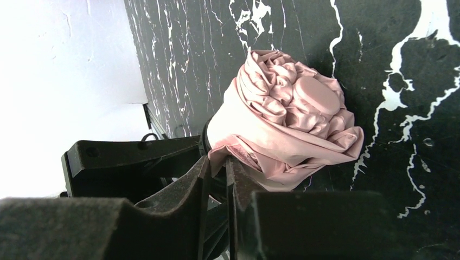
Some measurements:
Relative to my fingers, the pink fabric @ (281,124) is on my right.
